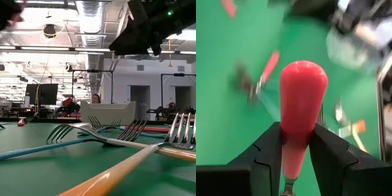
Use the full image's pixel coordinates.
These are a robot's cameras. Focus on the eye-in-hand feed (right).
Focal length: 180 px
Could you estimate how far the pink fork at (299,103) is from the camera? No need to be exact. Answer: 8 centimeters
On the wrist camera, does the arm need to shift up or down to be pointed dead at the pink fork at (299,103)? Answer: up
